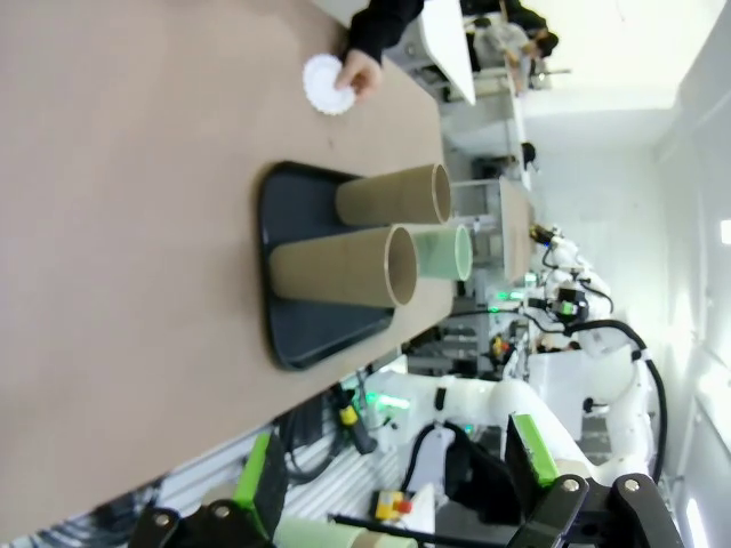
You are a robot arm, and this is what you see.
1. From where the camera stands, is the cups at pixel x=344, y=265 or the tray at pixel x=299, y=207 closer?
A) the cups B) the tray
A
2. What's the range from the camera to the spot at pixel x=490, y=364?
A) 5063 millimeters B) 2401 millimeters C) 3486 millimeters
B
3. how far is the spot at pixel x=24, y=222 from the cups at pixel x=344, y=265 in real life
A) 300 millimeters B) 167 millimeters
A
